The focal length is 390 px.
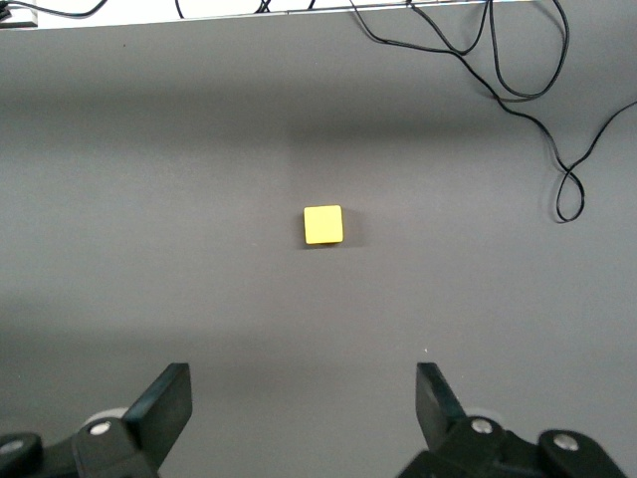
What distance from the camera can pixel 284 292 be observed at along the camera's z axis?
0.578m

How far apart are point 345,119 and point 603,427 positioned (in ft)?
1.919

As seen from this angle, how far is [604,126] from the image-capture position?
0.541m

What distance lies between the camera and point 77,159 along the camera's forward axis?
0.591 m

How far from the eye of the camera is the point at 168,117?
0.580 meters

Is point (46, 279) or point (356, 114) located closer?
point (356, 114)

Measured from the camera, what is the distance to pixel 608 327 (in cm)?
55.0

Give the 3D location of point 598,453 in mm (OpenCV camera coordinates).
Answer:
(68, 52, 93)

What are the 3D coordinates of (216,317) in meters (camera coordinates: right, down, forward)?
(-0.159, 0.117, 0.586)

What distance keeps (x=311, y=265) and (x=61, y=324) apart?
1.337 feet

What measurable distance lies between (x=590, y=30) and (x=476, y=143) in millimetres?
222

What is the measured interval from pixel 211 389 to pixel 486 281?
1.458 feet

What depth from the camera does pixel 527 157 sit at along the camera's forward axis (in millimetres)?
549

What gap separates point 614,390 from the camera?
553 millimetres

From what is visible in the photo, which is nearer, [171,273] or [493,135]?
[493,135]

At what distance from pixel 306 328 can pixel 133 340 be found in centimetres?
27.0

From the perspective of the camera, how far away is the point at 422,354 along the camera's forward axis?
568 mm

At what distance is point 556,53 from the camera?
1.779 feet

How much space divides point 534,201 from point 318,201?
12.33 inches

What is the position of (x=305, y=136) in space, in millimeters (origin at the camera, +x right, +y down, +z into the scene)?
(-24, -153, 568)
